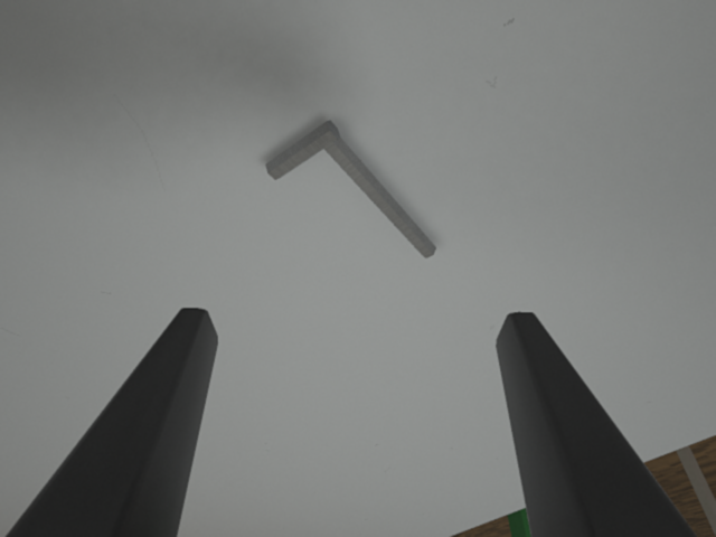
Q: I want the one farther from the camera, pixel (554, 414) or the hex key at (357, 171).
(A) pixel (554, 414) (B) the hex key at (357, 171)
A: B
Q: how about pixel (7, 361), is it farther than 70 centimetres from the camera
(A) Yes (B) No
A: B
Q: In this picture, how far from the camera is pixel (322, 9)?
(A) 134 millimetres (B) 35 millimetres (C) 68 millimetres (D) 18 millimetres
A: A
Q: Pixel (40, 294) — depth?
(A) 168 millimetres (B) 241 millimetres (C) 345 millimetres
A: B
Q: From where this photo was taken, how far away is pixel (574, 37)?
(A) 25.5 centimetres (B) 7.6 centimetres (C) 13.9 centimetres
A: C
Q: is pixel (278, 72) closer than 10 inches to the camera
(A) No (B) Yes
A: B
